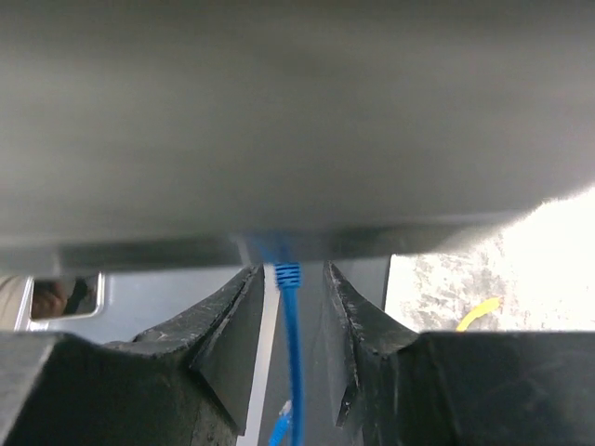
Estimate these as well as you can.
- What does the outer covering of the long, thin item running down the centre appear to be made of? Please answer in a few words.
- Flexible plastic or rubber
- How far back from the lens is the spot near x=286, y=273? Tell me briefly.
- Looks like 0.160 m.
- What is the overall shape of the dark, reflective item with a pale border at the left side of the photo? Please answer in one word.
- Rectangular
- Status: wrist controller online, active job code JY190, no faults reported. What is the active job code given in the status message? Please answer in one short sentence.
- The active job code is JY190.
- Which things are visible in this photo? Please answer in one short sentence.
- A large blurred grey object, two black gripper fingers, a blue cable, a dark item with a pale border and a small yellow item are visible.
